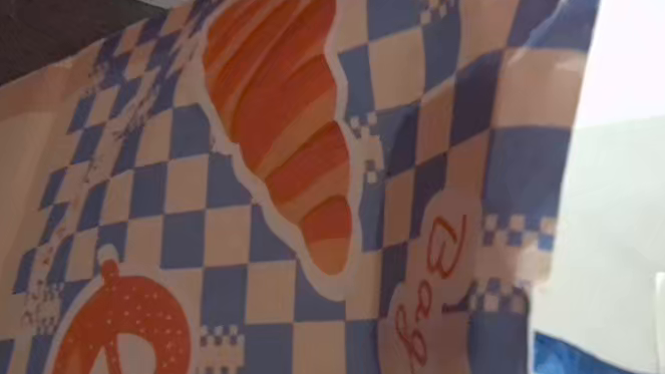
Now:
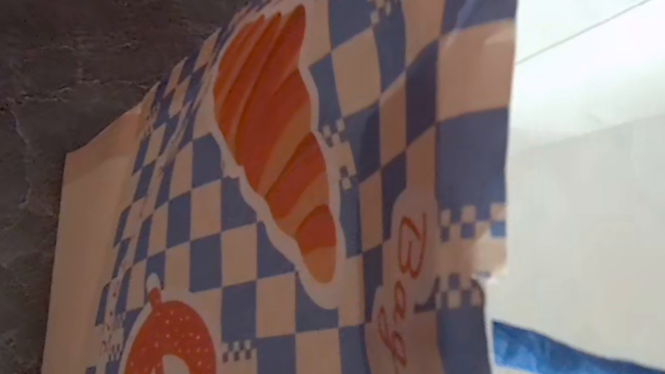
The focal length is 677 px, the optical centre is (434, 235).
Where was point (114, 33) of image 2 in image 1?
hidden
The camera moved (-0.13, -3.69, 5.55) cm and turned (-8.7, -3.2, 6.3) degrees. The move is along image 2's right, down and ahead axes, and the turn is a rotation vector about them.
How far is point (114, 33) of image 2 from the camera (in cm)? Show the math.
Same point in image 1: hidden, so can't triangulate
Depth by eye ~ 32.6 cm
